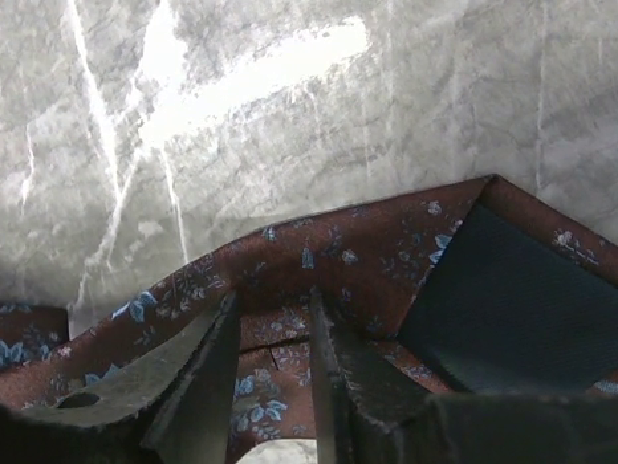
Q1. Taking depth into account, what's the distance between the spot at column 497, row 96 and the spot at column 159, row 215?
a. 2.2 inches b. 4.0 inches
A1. b

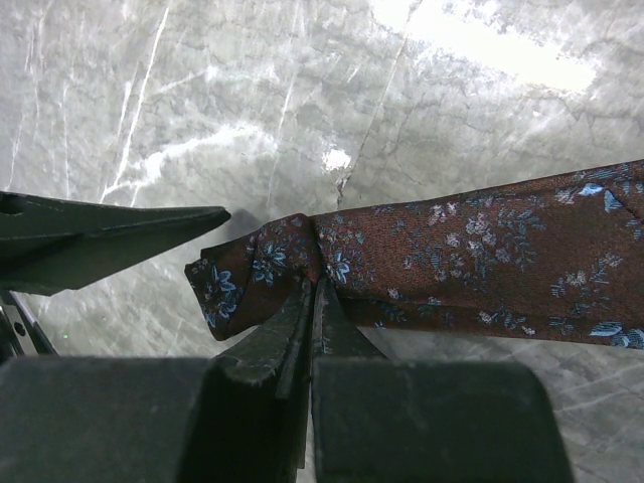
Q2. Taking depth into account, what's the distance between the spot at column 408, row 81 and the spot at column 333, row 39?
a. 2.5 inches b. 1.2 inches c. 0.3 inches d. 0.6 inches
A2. b

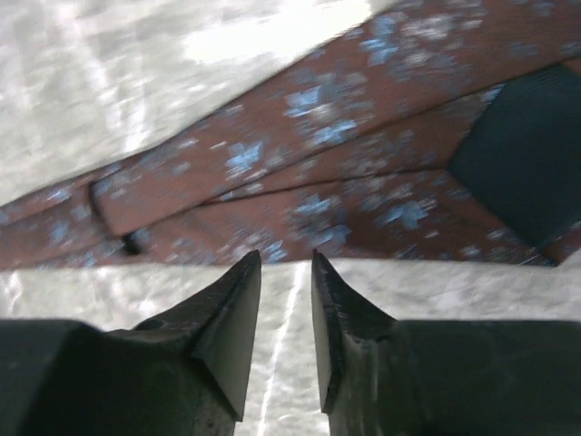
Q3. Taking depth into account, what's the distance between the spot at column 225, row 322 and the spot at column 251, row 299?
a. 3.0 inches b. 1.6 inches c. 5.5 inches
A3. b

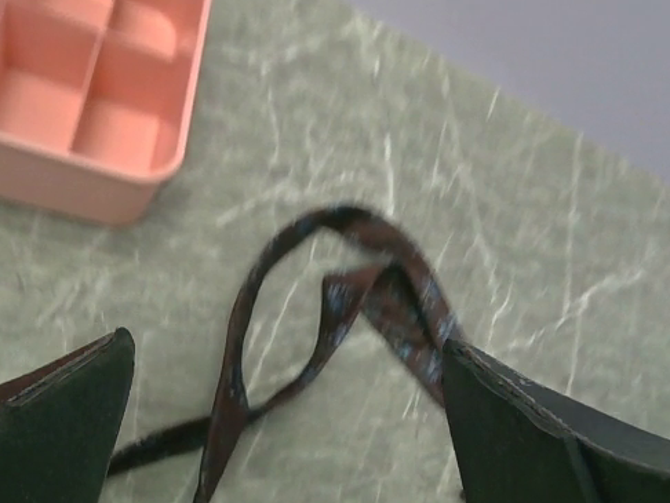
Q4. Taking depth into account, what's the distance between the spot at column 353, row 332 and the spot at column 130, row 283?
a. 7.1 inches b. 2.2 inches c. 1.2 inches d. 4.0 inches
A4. a

